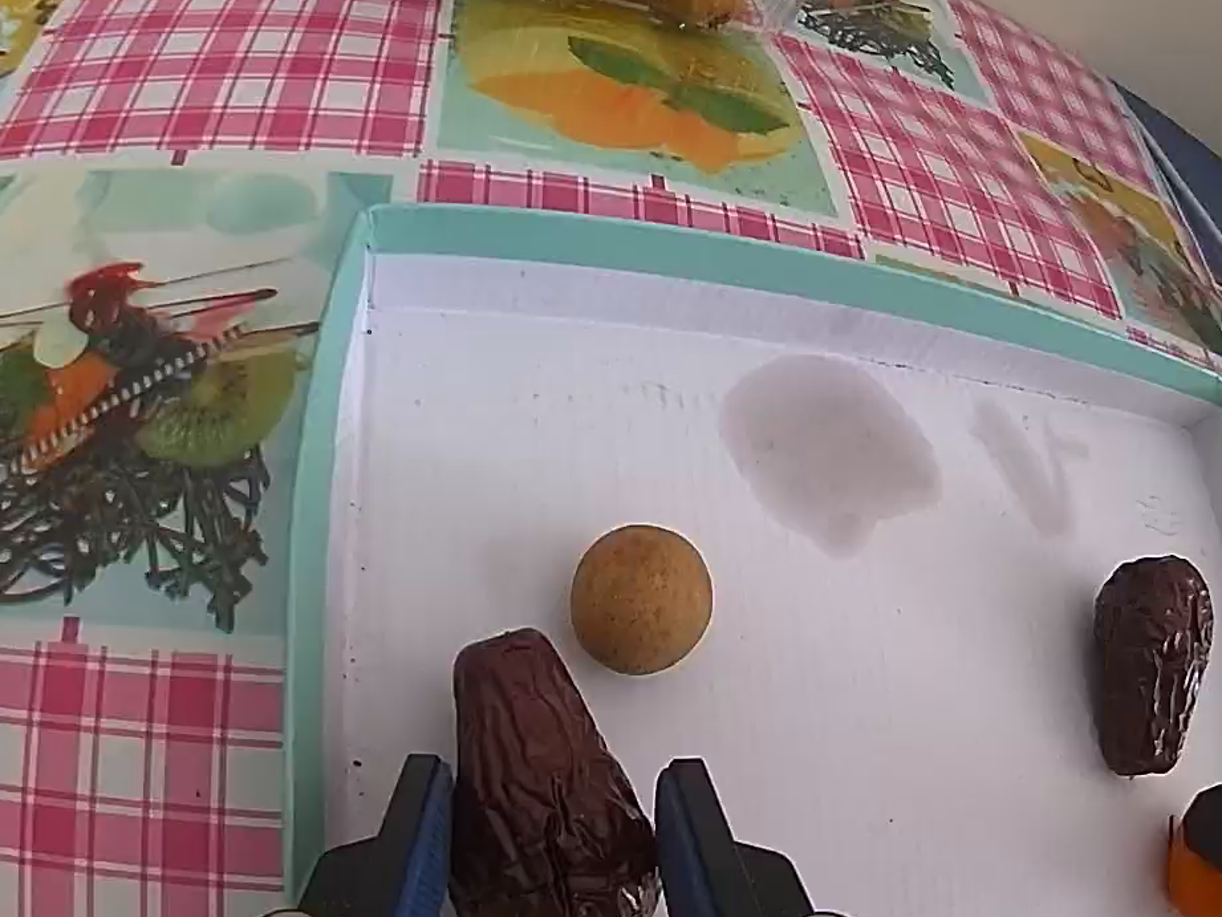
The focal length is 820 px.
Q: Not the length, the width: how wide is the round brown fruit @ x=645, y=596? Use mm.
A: Around 24mm, I'd say.
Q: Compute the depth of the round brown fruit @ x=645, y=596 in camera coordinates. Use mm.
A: It's roughly 136mm from the lens.
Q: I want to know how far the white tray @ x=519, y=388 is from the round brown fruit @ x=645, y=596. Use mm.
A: Roughly 56mm in a straight line.
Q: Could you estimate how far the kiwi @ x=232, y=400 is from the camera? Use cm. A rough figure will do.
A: I'd say 16cm.
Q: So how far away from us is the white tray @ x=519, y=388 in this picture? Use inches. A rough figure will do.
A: 7in.
